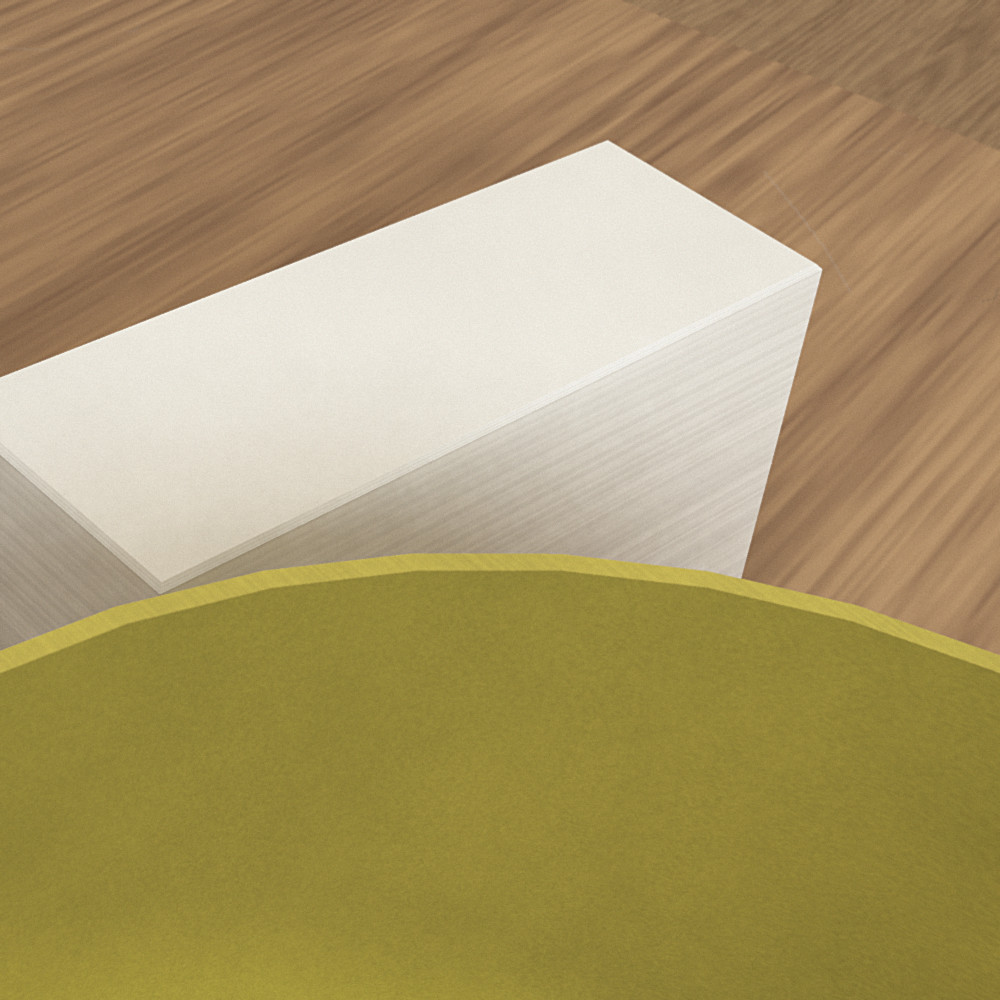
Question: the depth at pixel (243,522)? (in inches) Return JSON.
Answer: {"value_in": 11.7}

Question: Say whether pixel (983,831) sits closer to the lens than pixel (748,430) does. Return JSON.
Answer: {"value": true}

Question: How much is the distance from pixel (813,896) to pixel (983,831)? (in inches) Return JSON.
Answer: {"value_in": 1.1}

